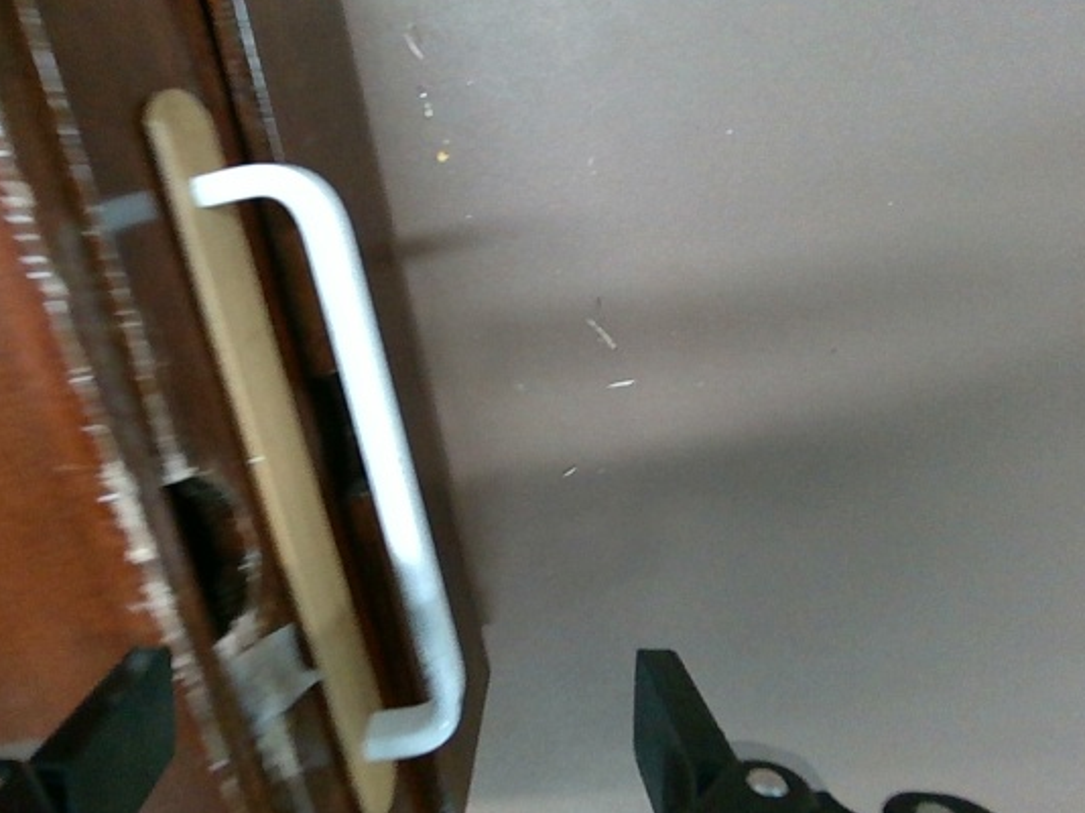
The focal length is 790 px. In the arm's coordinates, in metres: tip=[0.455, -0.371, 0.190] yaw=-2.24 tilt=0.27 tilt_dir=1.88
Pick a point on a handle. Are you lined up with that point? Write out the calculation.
Handle: pixel (401, 732)
Where the gripper would land: (439, 562)
Error right in the image ≈ -0.012 m
Error up in the image ≈ -0.051 m
Image right, in the arm's axes = (cos(yaw), sin(yaw)) = (cos(-2.24), sin(-2.24)) = (-0.620, -0.784)
Image up, in the arm's axes = (-sin(yaw), cos(yaw)) = (0.784, -0.620)
Move = error right · image right + error up · image up = -0.012 · (-0.620, -0.784) + (-0.051) · (0.784, -0.620) = (-0.033, 0.041) m
New position = tip + move = (0.455, -0.371) + (-0.033, 0.041) = (0.422, -0.330) m
Distance to move = √((-0.033)² + 0.041²) = 0.053 m
Lined up (within 0.02 m)? 0.053 ≥ 0.02, so no
